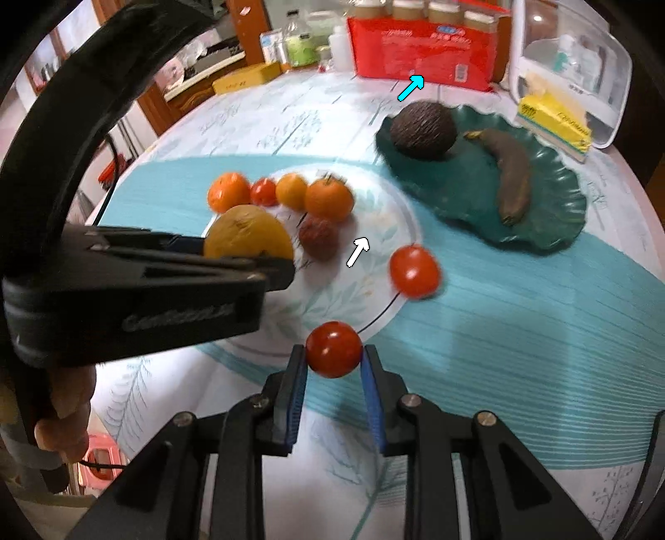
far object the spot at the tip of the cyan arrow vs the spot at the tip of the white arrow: The spot at the tip of the cyan arrow.
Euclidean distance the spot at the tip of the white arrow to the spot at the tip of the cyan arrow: 0.433 m.
